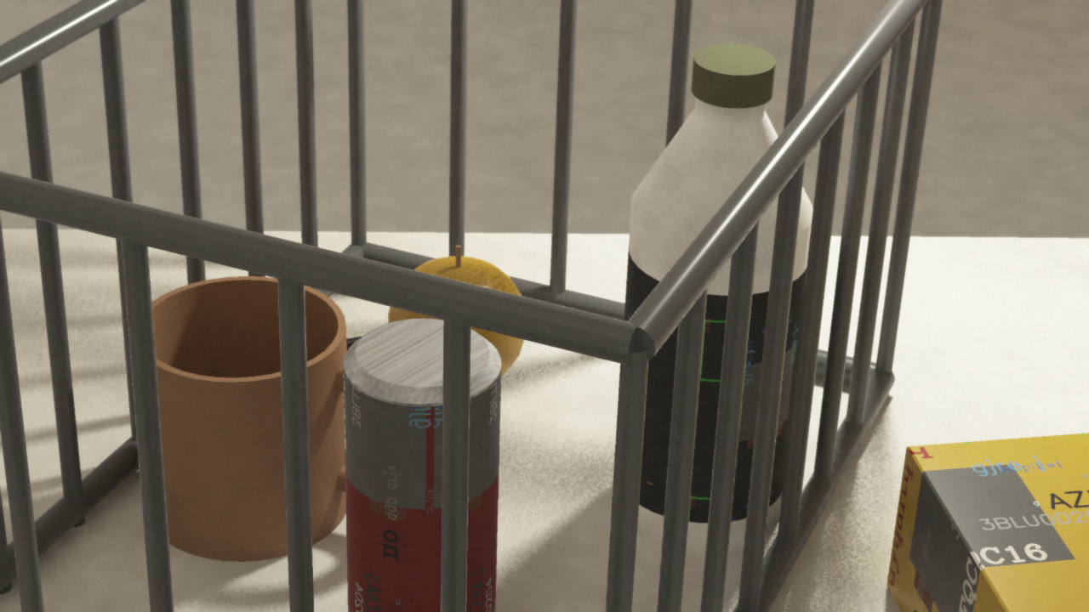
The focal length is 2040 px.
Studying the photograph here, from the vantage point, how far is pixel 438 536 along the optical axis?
689mm

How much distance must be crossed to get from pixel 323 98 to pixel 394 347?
2.118 meters

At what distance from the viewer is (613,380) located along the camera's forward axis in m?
0.928

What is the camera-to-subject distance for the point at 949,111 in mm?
2796

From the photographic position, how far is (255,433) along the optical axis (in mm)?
772

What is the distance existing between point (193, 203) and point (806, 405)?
10.54 inches

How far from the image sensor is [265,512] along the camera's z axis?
79.1cm

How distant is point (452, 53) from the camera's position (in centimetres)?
93.4

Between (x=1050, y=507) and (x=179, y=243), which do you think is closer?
(x=179, y=243)

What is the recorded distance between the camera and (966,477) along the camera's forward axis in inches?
29.50

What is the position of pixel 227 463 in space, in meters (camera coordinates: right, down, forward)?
(-0.121, 0.060, 0.778)

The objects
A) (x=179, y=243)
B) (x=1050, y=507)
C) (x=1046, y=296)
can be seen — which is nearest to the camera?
(x=179, y=243)

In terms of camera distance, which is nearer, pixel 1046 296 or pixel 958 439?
pixel 958 439

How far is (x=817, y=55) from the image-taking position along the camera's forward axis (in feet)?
9.701

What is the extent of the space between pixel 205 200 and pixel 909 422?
169.6 cm

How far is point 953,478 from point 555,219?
0.270m

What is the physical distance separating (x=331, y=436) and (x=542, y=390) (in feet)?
0.481

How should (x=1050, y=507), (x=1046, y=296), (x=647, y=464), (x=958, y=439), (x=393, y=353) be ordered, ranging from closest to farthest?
(x=393, y=353) → (x=1050, y=507) → (x=647, y=464) → (x=958, y=439) → (x=1046, y=296)

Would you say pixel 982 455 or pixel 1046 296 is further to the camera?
pixel 1046 296

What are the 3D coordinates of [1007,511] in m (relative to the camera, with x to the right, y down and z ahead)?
(0.166, 0.074, 0.731)

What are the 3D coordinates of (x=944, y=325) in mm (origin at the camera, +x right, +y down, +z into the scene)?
(193, 9, 982)

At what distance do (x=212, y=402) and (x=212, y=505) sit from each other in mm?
47

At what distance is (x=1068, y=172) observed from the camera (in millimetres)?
2640
